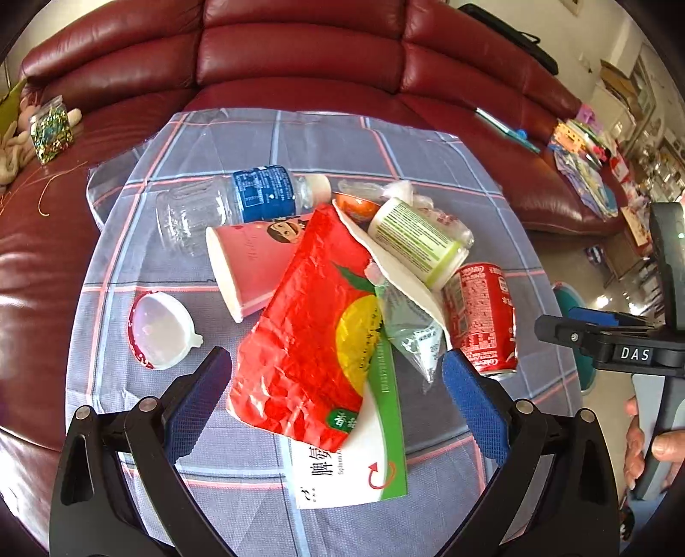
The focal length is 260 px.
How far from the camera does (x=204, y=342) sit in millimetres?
185

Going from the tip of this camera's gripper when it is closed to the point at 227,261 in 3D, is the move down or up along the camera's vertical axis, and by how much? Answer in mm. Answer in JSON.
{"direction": "up", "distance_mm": 45}

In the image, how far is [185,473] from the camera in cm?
13.0

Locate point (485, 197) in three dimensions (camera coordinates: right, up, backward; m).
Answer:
(0.244, 0.130, -0.359)

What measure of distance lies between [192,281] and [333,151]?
0.840 feet

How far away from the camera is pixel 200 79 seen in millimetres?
578

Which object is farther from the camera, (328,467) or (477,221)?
(477,221)

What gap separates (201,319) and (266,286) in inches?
3.04

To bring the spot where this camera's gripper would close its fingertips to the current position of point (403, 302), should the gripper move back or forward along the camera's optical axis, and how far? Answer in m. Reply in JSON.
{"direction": "forward", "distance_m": 0.029}

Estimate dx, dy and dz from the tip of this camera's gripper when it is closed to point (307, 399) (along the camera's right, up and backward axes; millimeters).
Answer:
(-14, -32, -2)

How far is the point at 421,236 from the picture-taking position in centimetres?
21.6

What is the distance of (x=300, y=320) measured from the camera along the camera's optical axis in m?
0.145

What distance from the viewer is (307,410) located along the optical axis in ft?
0.434

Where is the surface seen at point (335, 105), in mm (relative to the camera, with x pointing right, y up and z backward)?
(4, 437, -563)

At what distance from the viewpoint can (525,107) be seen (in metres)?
0.853

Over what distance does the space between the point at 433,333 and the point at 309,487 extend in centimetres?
12.6

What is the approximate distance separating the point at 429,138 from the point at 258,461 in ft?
1.851

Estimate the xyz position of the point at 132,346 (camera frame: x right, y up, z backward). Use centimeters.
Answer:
(-14.7, -5.0, -14.6)

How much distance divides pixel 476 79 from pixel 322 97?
0.752 meters

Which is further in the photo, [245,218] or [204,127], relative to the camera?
[204,127]

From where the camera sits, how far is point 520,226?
34.3cm

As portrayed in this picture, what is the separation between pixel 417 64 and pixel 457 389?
1.060 meters

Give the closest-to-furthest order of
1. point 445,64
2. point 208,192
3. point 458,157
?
point 208,192 → point 458,157 → point 445,64

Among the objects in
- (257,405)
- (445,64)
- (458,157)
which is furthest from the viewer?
(445,64)

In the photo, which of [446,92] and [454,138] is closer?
[454,138]

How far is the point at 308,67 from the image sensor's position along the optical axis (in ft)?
2.077

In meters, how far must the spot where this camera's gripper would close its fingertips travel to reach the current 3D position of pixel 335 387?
0.029
